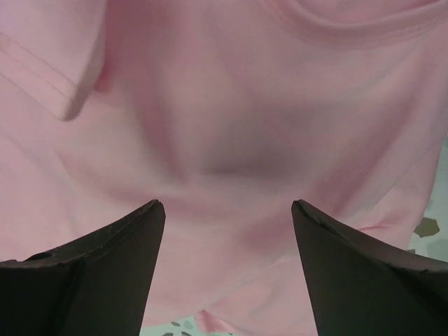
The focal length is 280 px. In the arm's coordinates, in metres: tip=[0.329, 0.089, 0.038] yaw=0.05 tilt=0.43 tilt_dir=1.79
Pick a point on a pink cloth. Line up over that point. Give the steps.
Pink cloth: pixel (229, 110)
Going straight down, the gripper lands at: (230, 180)
Error right in the image: about -0.001 m
Error up in the image: about 0.045 m
Image right, in the arm's axes = (cos(yaw), sin(yaw)) = (cos(0.05), sin(0.05)) = (0.999, 0.050)
Image up, in the arm's axes = (-sin(yaw), cos(yaw)) = (-0.050, 0.999)
Move = error right * image right + error up * image up = -0.001 * (0.999, 0.050) + 0.045 * (-0.050, 0.999) = (-0.003, 0.045) m
Target = tip + move = (0.329, 0.089) + (-0.003, 0.045) = (0.326, 0.134) m
Length of the move = sqrt((-0.003)^2 + 0.045^2) = 0.045 m
Lined up already (within 0.02 m)? 0.045 >= 0.02, so no
